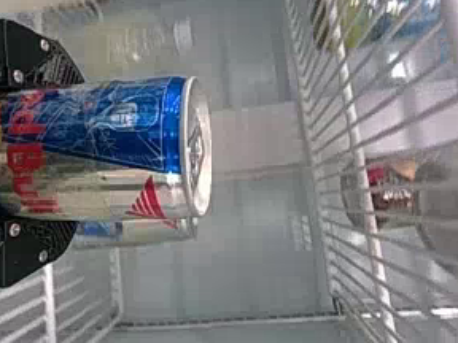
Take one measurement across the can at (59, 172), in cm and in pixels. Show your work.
Actual size ≈ 4.8 cm
Endpoints: (58, 89), (61, 217)
Apparent size = √((61 - 58)² + (217 - 89)²) = 128 px
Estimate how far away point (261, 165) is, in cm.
46.5
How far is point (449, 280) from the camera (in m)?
0.433
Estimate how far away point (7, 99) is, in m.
0.129
